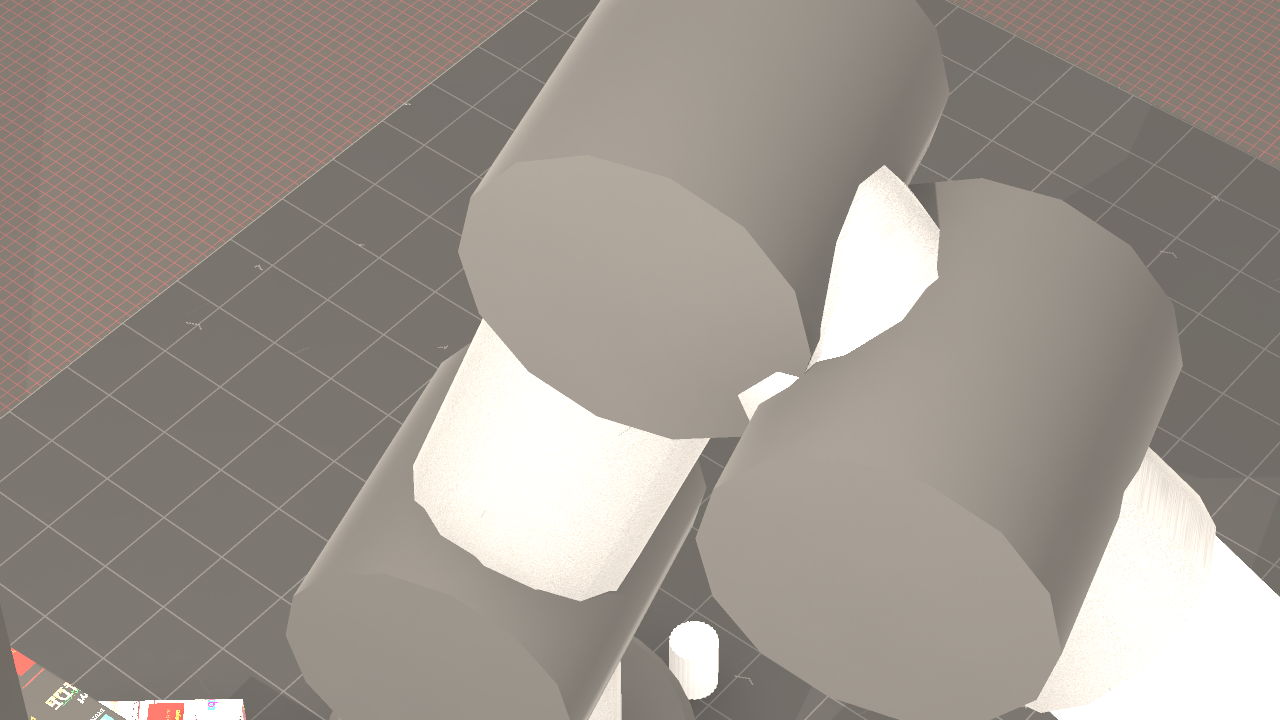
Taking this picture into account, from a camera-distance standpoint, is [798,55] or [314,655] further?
[314,655]

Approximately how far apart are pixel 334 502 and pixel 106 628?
0.103 m

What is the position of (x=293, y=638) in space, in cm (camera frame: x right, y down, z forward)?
(-11.2, 9.0, 103.1)

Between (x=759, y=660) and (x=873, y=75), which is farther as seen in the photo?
(x=759, y=660)

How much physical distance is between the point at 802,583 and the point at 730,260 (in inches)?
3.57

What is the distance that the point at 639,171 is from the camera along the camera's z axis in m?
0.812

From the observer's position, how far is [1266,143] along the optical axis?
260.3 centimetres

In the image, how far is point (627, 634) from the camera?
103.1 cm

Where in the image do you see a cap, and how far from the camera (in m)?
(695, 658), 1.166 m

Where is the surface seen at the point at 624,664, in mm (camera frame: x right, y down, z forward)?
(-6, 110, 1150)

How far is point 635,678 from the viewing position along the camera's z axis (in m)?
1.146

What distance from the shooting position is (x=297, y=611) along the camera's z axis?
101.9 centimetres

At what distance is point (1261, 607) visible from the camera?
893 mm

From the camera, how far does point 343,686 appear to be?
1.039m

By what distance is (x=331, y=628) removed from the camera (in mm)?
1018

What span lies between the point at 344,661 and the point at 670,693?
0.513 ft

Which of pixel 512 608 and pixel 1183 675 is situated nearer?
pixel 1183 675

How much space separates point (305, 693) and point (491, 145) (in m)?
0.303
